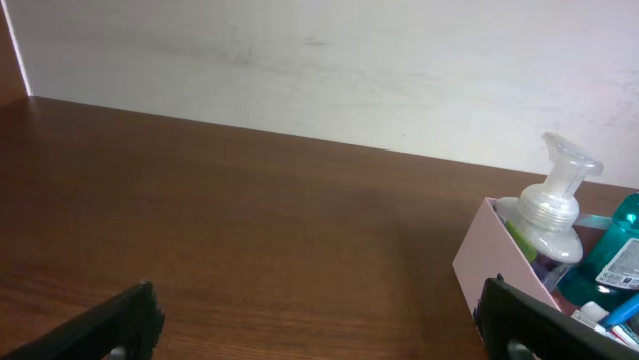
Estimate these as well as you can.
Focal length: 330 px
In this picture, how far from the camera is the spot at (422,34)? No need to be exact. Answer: 53cm
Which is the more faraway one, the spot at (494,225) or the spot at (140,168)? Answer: the spot at (140,168)
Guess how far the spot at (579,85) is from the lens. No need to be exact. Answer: 55cm
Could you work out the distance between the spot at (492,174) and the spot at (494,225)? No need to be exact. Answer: 35cm
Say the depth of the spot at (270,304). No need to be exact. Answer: 30cm
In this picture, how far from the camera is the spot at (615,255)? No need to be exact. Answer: 31cm
